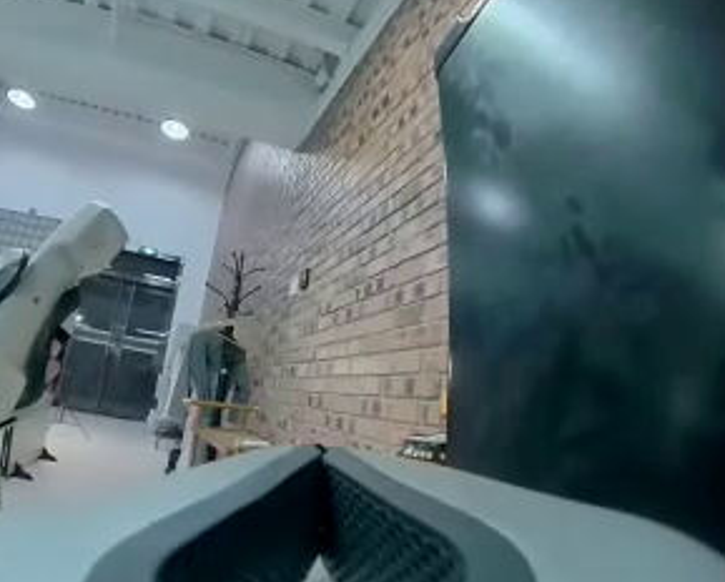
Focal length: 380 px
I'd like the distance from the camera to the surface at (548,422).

It's 7.1 inches away.

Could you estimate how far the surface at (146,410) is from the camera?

219.7 inches or so.

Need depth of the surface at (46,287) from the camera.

Close to 9.9 inches.

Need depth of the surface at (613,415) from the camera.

That's 5.8 inches.

